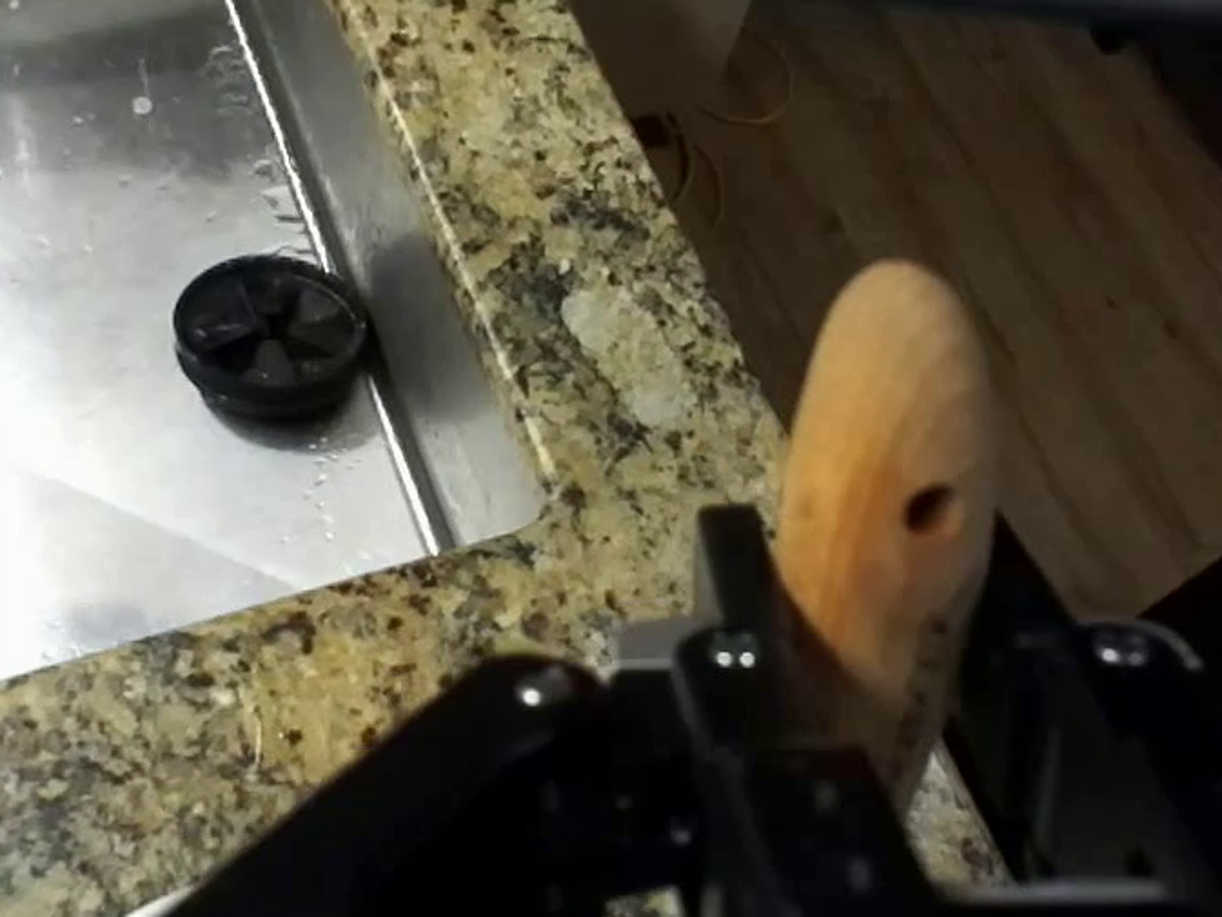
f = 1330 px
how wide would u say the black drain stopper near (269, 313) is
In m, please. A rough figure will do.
Around 0.08 metres across.
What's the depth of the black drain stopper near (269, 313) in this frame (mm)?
Its depth is about 605 millimetres.
